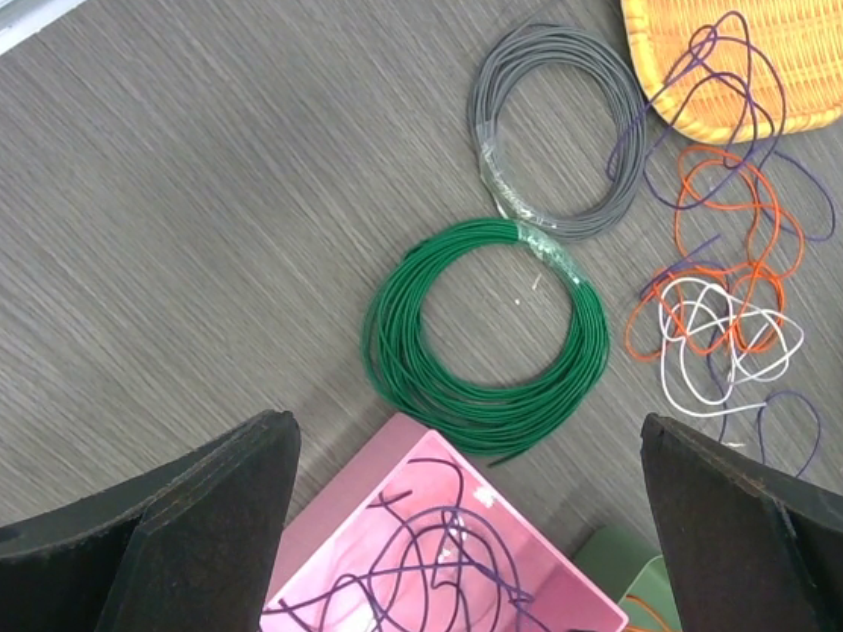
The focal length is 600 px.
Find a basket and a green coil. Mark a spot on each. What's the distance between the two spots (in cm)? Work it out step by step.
Basket: at (816, 37), depth ~ 40.2 cm
Green coil: at (488, 420), depth ~ 34.1 cm
Offset across the image ~ 34.0 cm
Depth offset = 40.2 - 34.1 = 6.1 cm
Total distance = sqrt(offset across the image**2 + depth offset**2) = sqrt(34.0**2 + 6.1**2) = 34.5 cm
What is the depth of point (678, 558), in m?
0.125
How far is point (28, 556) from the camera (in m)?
0.063
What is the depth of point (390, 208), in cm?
32.0
